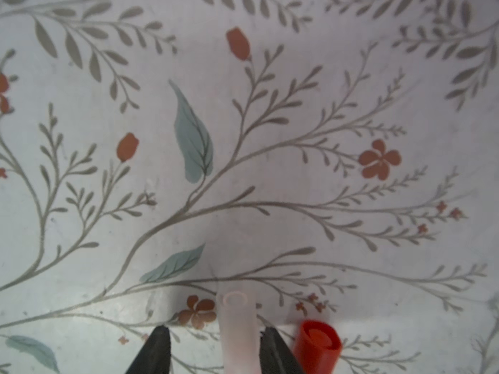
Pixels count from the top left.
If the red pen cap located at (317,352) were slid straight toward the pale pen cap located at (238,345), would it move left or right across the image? Left.
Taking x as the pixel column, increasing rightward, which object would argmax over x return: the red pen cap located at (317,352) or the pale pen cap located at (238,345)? The red pen cap.
